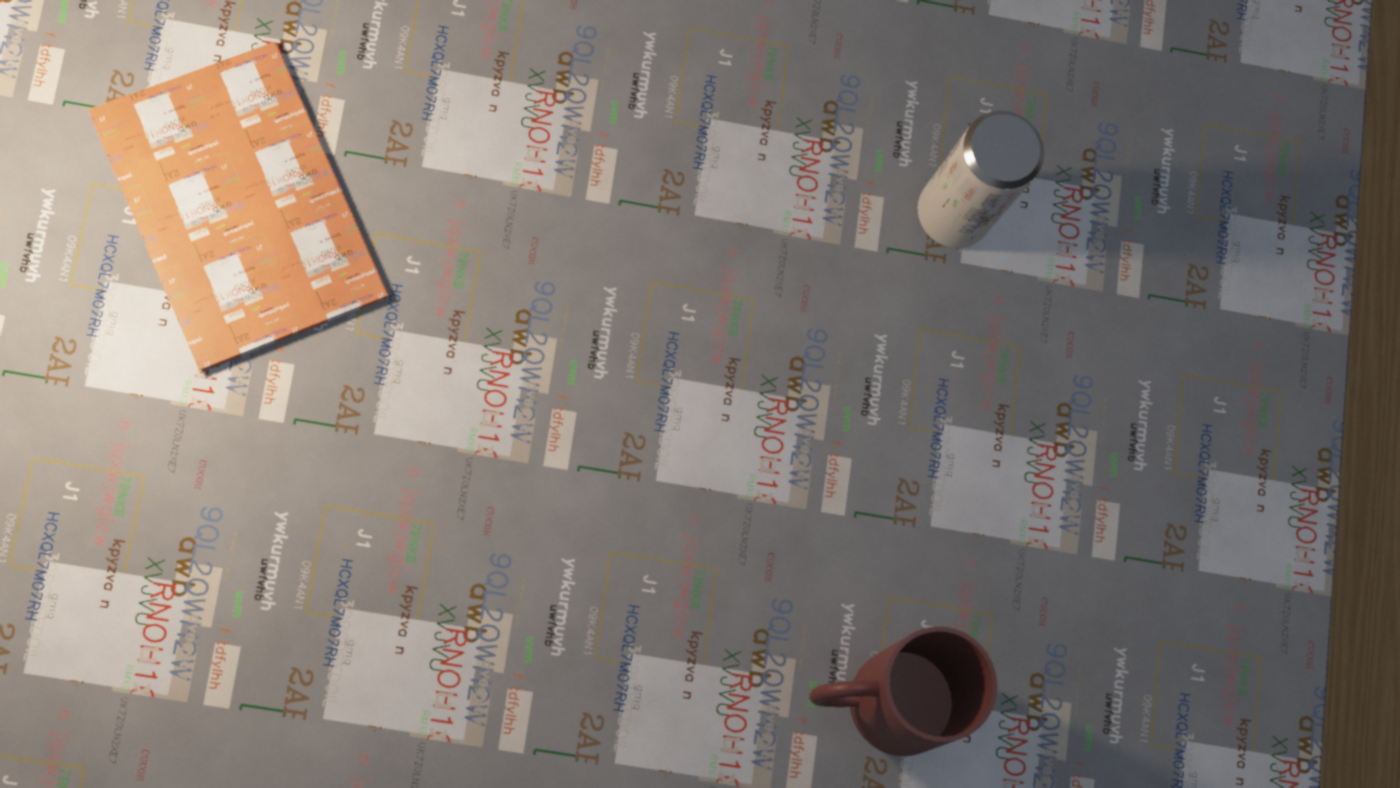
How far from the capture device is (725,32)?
5.224 feet

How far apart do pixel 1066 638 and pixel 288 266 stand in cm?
57.0

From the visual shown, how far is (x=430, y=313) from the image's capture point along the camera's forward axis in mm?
1515

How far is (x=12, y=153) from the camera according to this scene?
150.1 cm

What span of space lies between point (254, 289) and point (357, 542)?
179mm

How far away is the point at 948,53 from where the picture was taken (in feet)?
5.290

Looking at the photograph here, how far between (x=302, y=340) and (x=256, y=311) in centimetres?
3.5

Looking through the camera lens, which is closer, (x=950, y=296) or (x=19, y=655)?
(x=19, y=655)

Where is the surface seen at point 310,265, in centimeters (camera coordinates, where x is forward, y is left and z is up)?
(150.1, 25.5, 8.4)

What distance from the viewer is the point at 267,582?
1458 millimetres

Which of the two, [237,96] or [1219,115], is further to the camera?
[1219,115]

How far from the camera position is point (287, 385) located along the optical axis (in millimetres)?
1490

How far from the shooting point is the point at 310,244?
150.5 centimetres

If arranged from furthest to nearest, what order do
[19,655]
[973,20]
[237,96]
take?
[973,20], [237,96], [19,655]

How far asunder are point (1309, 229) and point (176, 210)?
0.783 meters

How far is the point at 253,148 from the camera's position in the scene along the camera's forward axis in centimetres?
151.5

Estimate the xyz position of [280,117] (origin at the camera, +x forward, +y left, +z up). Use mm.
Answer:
(1522, 279, 184)
